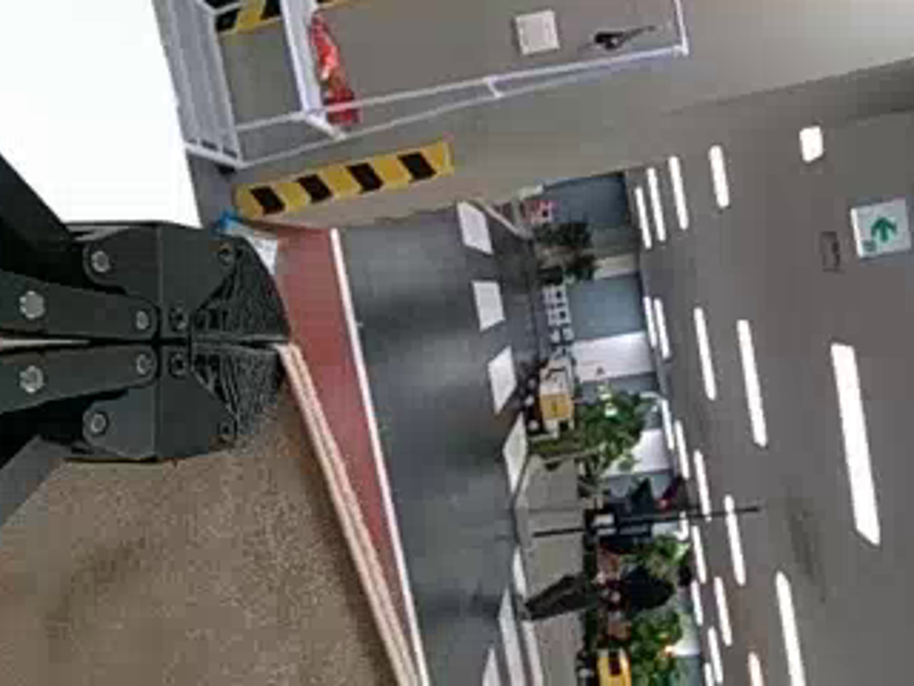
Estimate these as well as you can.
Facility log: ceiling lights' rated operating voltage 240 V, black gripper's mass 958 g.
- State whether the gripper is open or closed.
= The gripper is closed, with its two black jaws together.
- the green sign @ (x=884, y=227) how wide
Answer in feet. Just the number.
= 0.7
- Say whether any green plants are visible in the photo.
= Yes, there are green plants.
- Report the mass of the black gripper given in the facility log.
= The black gripper's mass is 958 g.
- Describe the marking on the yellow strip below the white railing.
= It has black and yellow hazard stripes.
